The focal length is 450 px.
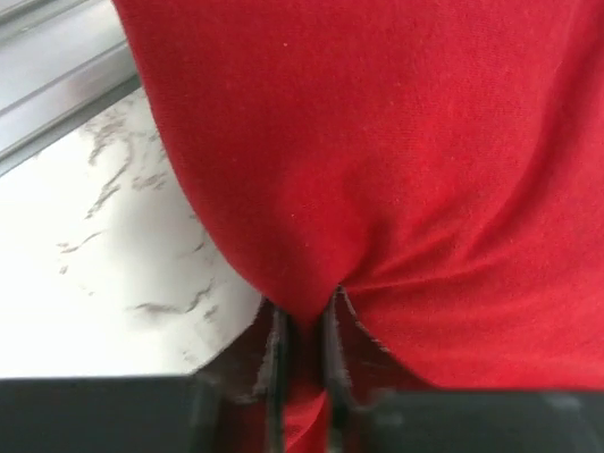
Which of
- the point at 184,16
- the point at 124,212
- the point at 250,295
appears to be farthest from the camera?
the point at 250,295

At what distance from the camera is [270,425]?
76 mm

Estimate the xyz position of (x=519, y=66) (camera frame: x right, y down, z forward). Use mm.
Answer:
(74, -54, 150)

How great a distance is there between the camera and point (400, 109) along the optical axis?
135 mm

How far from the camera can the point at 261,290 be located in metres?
0.129

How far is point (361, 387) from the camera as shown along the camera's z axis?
2.73 inches

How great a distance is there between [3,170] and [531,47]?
6.61 inches

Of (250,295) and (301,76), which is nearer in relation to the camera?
(301,76)

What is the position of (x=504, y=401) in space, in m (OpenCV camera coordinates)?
(0.015, 0.013, 0.032)

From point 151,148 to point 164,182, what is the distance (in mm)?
11

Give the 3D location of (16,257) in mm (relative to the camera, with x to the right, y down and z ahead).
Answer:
(-79, 8, 123)

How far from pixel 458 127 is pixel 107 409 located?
0.455 ft

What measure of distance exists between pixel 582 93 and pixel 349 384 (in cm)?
15.1

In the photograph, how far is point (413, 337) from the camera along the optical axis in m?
0.155

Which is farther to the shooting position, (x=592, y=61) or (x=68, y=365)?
(x=592, y=61)

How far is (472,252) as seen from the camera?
156mm

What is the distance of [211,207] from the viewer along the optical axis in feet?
0.415

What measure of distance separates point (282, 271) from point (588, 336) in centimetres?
15.0

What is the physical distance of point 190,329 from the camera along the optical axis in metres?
0.149

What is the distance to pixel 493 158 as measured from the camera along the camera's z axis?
0.152m

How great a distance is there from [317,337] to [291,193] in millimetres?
42

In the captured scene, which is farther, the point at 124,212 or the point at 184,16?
the point at 124,212

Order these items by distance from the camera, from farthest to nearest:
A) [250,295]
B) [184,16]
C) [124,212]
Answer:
1. [250,295]
2. [124,212]
3. [184,16]
